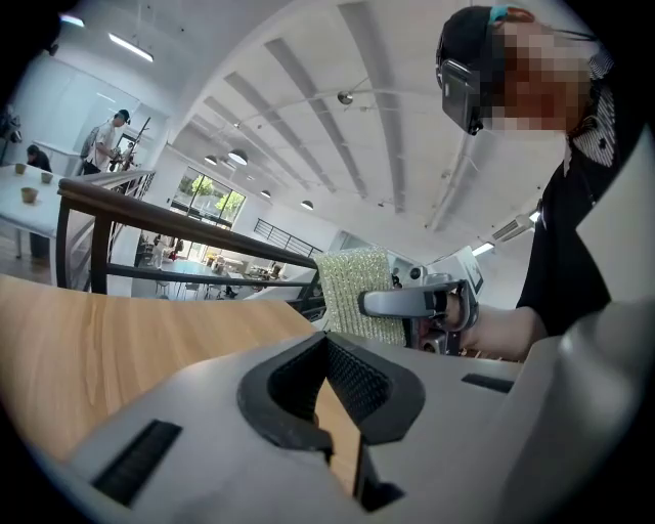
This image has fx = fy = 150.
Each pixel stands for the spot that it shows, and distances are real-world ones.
### Between the spot at pixel [284, 212] and the spot at pixel [328, 239], how far is it? Reply in plain English.
Around 2.65 metres.

### Calculate the distance from the spot at pixel [363, 303] to the spot at pixel [446, 171]. Reply in plain English.
That's roughly 3.36 metres.

### how far is the spot at pixel [353, 306] from the spot at pixel [332, 175] in real life
Reply in plain English.
Around 6.08 metres, point to point.

### Judge whether the spot at pixel [328, 239] lies more than 3 metres away from the camera.
Yes

### Is the spot at pixel [363, 303] further back in the scene than the spot at pixel [446, 171]?
No

### what is distance of the spot at pixel [284, 212] to the camera
Reply in plain English.
The spot at pixel [284, 212] sits about 7.23 metres away.

